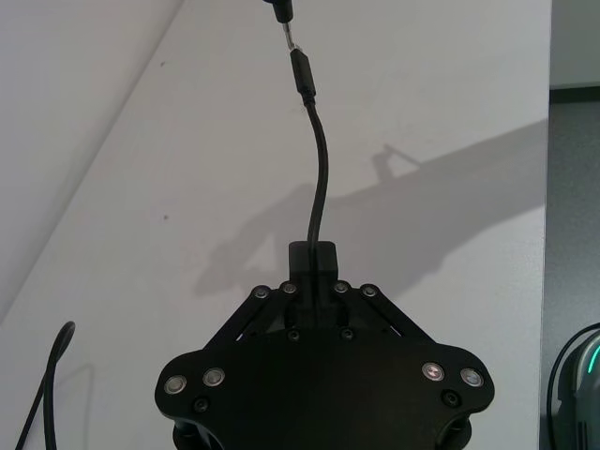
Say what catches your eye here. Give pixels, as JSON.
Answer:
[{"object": "small black plug", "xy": [305, 75]}]

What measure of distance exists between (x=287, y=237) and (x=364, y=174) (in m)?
0.089

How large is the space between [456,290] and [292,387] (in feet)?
0.620

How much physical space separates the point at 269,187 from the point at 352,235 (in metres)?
0.106

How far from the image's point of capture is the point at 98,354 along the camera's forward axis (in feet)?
0.992

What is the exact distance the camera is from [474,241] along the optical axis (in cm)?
26.8

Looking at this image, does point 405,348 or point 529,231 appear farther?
point 529,231

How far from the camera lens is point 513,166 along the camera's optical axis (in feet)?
0.952

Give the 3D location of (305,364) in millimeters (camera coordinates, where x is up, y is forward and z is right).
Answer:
(-40, 107, 2)

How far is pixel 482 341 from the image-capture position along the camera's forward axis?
0.232 meters

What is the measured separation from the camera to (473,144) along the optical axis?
1.029 feet

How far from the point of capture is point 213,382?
4.03 inches

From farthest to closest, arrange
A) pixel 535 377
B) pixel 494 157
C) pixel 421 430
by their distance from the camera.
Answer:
pixel 494 157 → pixel 535 377 → pixel 421 430

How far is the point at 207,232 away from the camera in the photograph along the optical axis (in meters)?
0.350

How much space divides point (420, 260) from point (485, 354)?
0.248 ft

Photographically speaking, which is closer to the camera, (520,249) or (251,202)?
(520,249)

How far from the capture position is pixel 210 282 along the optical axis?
315 mm

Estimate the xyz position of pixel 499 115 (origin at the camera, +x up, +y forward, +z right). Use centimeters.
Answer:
(9.8, 32.4, 17.7)
